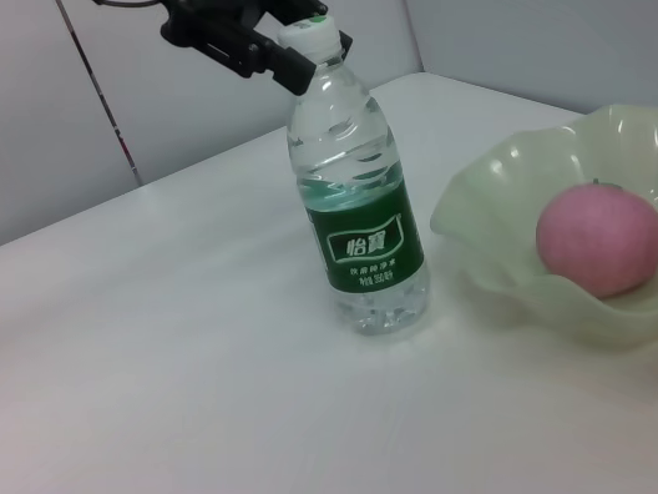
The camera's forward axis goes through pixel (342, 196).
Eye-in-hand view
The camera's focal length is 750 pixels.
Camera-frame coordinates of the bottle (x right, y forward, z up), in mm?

(0, 401, 24)

